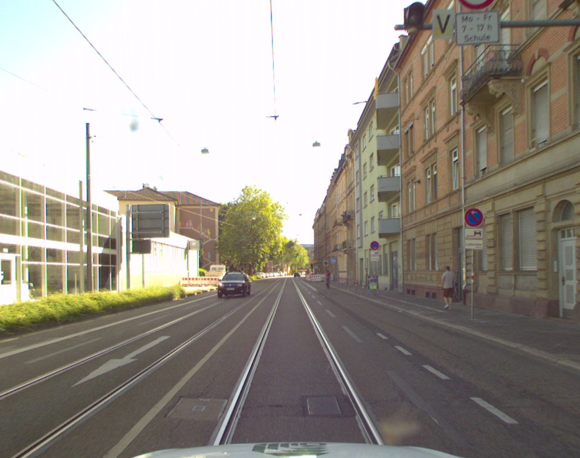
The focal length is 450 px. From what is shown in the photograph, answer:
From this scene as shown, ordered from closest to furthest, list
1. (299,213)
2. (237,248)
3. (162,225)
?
1. (162,225)
2. (299,213)
3. (237,248)

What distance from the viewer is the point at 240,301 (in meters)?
23.9

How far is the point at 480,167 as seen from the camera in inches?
728

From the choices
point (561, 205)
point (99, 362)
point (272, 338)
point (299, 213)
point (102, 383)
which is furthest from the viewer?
point (299, 213)

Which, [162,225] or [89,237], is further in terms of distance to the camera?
[162,225]

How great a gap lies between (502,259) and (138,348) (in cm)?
1313

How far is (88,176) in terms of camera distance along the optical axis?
27.8 meters

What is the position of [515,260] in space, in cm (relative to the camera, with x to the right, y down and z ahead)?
(752, 107, 1523)

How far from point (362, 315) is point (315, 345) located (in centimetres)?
716

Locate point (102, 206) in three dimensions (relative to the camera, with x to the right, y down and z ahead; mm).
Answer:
(-12632, -1424, 30612)

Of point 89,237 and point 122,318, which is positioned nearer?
point 122,318

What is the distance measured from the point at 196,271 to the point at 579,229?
53442 millimetres

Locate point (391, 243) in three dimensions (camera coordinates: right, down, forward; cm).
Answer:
(751, 117, 3383)

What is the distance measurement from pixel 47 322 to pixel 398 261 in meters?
22.8

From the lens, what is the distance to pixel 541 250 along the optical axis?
13.5 metres

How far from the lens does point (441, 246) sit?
73.3 feet

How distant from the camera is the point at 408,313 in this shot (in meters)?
17.0

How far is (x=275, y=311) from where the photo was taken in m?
17.5

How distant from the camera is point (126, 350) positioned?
8.53m

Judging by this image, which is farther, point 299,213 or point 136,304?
point 299,213

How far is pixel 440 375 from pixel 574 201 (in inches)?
314

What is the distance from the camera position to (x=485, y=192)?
1744cm

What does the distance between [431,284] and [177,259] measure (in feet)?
112
